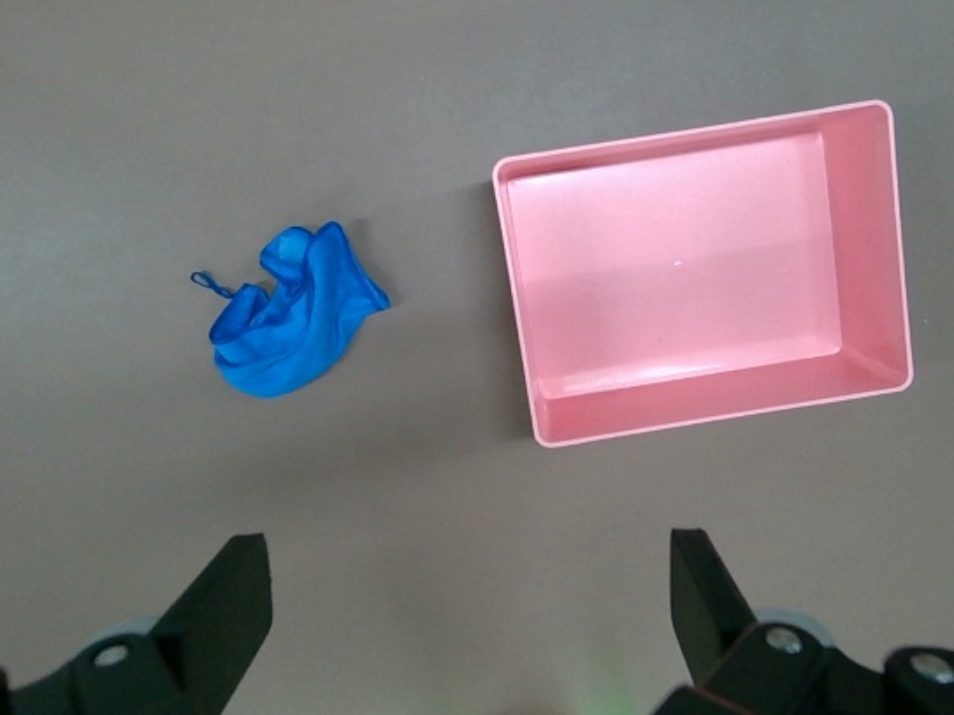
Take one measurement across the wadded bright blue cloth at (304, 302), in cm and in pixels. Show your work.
Actual span ≈ 15.3 cm
Edges: (215, 345), (364, 274)
Span in the image = √((364 - 215)² + (345 - 274)²) = 165 px
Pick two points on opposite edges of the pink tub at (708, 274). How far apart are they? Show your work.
Actual span ≈ 33.8 cm
Edges: (514, 304), (900, 245)
Span in the image = √((900 - 514)² + (304 - 245)²) = 390 px
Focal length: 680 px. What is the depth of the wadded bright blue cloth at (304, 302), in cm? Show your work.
Distance from the camera = focal length · actual span / span in the image = 680 · 15.3 / 165 = 63.1 cm
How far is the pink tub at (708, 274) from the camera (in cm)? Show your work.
Distance from the camera = focal length · actual span / span in the image = 680 · 33.8 / 390 = 58.9 cm
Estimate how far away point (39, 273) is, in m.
0.648
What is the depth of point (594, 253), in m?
0.647
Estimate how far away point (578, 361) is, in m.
0.663
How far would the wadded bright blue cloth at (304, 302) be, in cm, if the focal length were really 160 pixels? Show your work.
Distance from the camera = focal length · actual span / span in the image = 160 · 15.3 / 165 = 14.8 cm
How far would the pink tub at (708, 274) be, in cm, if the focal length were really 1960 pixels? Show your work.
Distance from the camera = focal length · actual span / span in the image = 1960 · 33.8 / 390 = 169.9 cm
